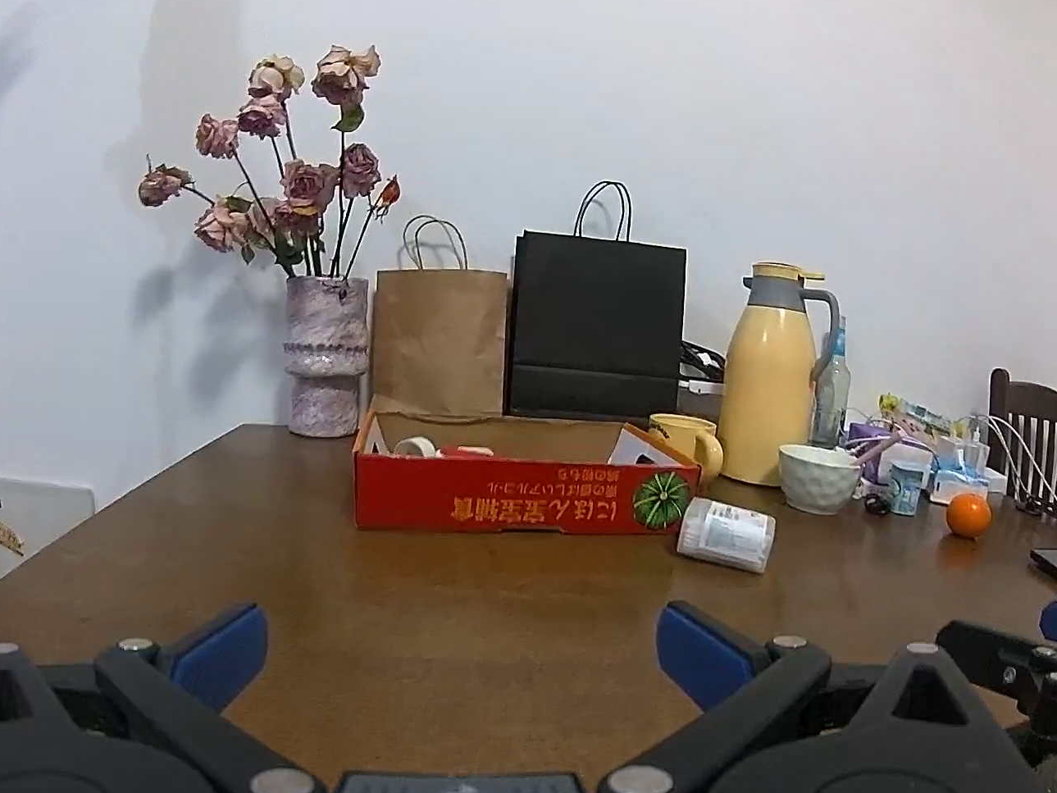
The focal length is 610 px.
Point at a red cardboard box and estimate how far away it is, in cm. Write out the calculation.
Location: (579, 476)
Edge pixels: (355, 469), (698, 481)
Size in the image = √((698 - 355)² + (481 - 469)²) = 343 px
Actual size ≈ 32.4 cm
Distance = focal length · actual size / size in the image = 610 · 32.4 / 343 = 57.6 cm
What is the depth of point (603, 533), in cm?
57.2
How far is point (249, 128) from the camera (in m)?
0.678
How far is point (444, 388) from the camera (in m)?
0.926
